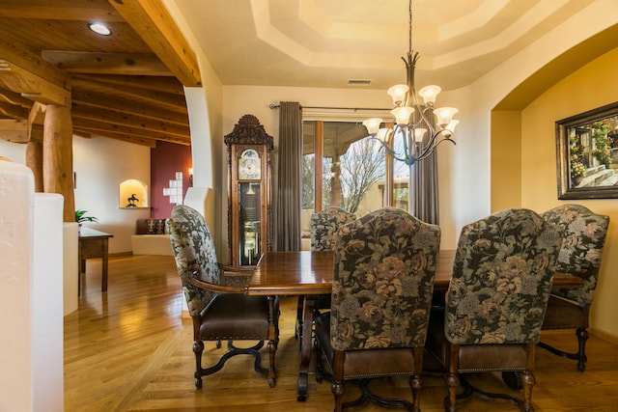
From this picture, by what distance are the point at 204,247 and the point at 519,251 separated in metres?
1.80

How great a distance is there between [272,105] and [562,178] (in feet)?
10.6

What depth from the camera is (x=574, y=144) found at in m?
2.71

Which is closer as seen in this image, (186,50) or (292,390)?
(292,390)

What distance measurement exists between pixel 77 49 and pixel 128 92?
85 cm

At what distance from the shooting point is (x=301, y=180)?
364cm

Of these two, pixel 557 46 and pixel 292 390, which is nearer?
pixel 292 390

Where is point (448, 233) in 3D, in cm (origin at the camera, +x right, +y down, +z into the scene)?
(188, 36, 384)

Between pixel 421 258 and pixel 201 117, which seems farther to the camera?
pixel 201 117

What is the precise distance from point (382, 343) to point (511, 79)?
316cm

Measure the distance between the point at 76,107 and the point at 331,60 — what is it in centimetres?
447

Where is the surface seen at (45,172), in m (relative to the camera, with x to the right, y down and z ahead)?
(-3.07, -0.39, 3.33)

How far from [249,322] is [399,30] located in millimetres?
3038

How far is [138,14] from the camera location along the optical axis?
1.73 metres

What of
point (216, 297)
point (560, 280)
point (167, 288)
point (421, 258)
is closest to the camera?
point (421, 258)

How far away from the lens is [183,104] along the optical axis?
4371mm

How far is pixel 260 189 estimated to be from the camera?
328cm

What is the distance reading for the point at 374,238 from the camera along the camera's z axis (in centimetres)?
121

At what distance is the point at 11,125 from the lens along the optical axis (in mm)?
4988

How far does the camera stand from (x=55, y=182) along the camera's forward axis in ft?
10.8

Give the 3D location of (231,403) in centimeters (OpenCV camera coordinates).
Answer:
(-45, 115, 166)

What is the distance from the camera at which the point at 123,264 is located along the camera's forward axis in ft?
17.8

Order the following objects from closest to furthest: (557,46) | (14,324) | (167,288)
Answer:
(14,324) < (557,46) < (167,288)
